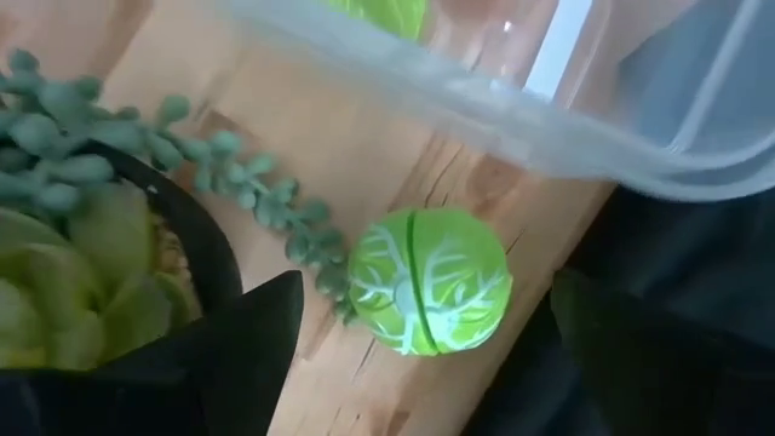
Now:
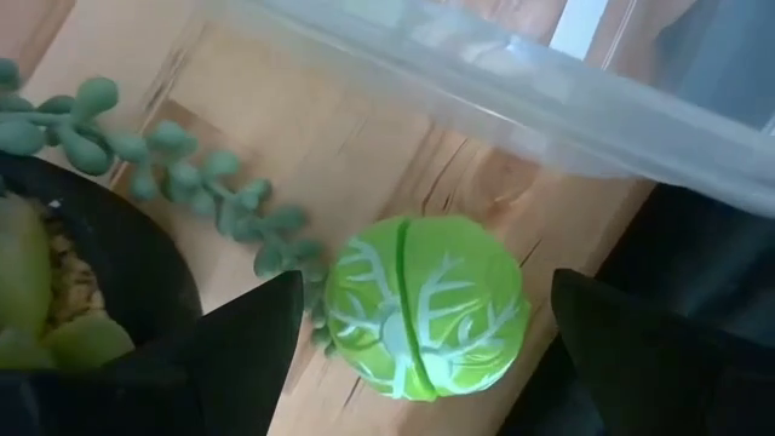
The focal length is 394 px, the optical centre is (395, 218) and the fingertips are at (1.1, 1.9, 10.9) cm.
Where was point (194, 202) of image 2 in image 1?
[239, 197]
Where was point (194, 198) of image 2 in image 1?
[239, 193]
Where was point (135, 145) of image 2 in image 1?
[201, 149]
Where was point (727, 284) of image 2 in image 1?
[669, 268]
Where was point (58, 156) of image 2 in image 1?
[144, 155]
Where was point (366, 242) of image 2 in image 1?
[382, 226]
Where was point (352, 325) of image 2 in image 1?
[371, 291]
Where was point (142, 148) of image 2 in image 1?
[206, 152]
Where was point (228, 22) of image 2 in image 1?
[264, 49]
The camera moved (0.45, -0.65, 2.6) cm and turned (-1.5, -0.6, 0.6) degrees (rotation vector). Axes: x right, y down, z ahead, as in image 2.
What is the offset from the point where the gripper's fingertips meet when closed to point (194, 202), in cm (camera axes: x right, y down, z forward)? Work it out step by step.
In image 1: (239, 197)
Lens distortion: small
Corrected for the turn = (239, 197) rotated by (1.5, 0.6, -0.6) degrees = (243, 188)
Parallax in x = 243 − 194 = 49 px
Pixels from centre = 243 − 395 = -152 px
Depth = (focal length × move right − pixels from centre × move ahead) ÷ parallax = (394 × 0.45 − (-152) × 2.6) ÷ 49 = (177.3 − (-395.2)) ÷ 49 = 572.5 ÷ 49 = 11.7 cm
Right of the camera = (x − centre x) × depth ÷ focal length = (194 − 395) × 11.7 ÷ 394 = -6.0 cm
Down from the camera = (y − centre y) × depth ÷ focal length = (202 − 218) × 11.7 ÷ 394 = -0.5 cm
Offset = (right, down, depth) − fingertips = (-6.0, -0.5, 11.7) − (1.1, 1.9, 10.9) = (-7.1, -2.4, 0.8) cm
If I closed now, would that point be between the fingertips? no
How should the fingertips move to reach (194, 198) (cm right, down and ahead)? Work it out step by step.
In image 1: (239, 193)
Lens distortion: small
Corrected for the turn = (239, 193) rotated by (1.5, 0.6, -0.6) degrees = (243, 184)
Parallax in x = 243 − 194 = 49 px
Pixels from centre = 243 − 395 = -152 px
Depth = (focal length × move right − pixels from centre × move ahead) ÷ parallax = (394 × 0.45 − (-152) × 2.6) ÷ 49 = (177.3 − (-395.2)) ÷ 49 = 572.5 ÷ 49 = 11.7 cm
Right of the camera = (x − centre x) × depth ÷ focal length = (194 − 395) × 11.7 ÷ 394 = -6.0 cm
Down from the camera = (y − centre y) × depth ÷ focal length = (198 − 218) × 11.7 ÷ 394 = -0.6 cm
Offset = (right, down, depth) − fingertips = (-6.0, -0.6, 11.7) − (1.1, 1.9, 10.9) = (-7.1, -2.5, 0.8) cm
If I closed now, would that point be between the fingertips? no
